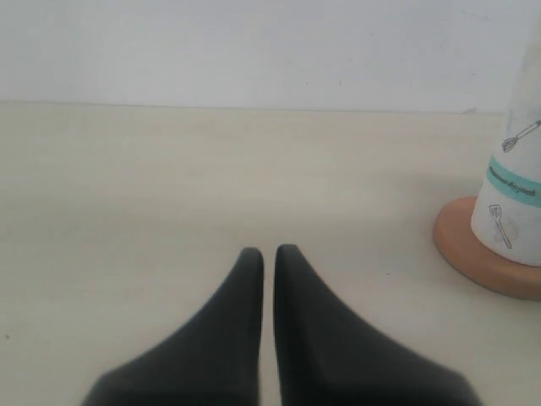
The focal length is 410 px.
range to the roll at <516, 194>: 13.1 inches
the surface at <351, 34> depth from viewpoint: 23.8 inches
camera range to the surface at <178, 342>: 2.7 inches
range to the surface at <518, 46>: 24.2 inches
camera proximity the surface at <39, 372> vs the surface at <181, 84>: the surface at <39, 372>
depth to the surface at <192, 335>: 2.8 inches
